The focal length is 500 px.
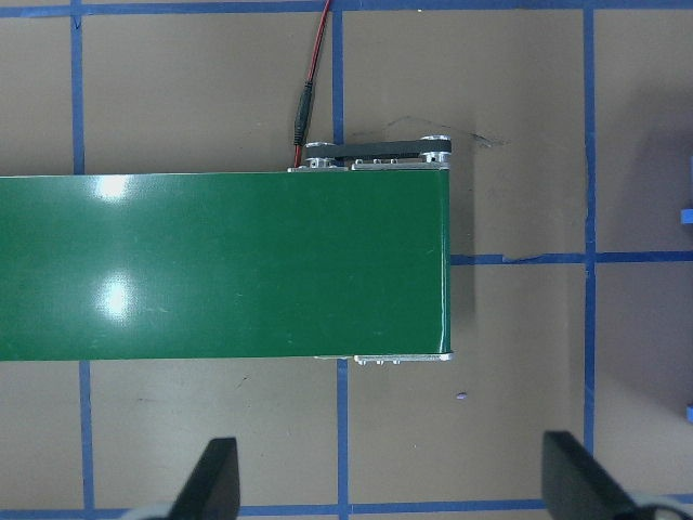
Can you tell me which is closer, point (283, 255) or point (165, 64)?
point (283, 255)

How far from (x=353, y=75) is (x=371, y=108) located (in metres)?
0.036

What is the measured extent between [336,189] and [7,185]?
0.871 feet

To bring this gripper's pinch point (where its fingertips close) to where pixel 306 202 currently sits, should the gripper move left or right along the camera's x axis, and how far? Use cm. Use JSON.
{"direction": "left", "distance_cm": 4.8}

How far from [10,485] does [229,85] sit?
43.9cm

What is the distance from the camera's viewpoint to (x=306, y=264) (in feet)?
1.338

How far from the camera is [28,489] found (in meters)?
0.479

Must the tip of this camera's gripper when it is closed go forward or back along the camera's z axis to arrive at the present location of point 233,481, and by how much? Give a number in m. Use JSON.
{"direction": "back", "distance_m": 0.020}

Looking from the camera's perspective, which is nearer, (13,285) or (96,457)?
(13,285)

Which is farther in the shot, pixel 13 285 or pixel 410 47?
pixel 410 47

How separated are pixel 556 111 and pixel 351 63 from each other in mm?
198

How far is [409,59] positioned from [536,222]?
0.195 m

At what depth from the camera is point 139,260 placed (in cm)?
40.5

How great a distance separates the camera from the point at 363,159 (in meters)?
0.430

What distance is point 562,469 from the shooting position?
13.2cm

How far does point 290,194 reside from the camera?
0.405m

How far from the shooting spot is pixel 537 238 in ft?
1.567

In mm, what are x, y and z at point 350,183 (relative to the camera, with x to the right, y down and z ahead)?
(-2, -59, 405)

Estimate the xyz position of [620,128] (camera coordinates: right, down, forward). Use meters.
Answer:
(0.255, -0.122, 0.475)

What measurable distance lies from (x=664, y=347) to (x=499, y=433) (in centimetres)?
18.0

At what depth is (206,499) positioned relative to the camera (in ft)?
0.370

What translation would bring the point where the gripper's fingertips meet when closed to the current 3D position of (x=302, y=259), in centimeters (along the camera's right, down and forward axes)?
(-5.2, -5.8, 24.8)

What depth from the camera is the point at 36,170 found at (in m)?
0.467

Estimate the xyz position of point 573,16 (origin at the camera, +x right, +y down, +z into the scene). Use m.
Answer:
(0.208, -0.226, 0.470)

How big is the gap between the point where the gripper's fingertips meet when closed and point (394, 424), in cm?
33.9
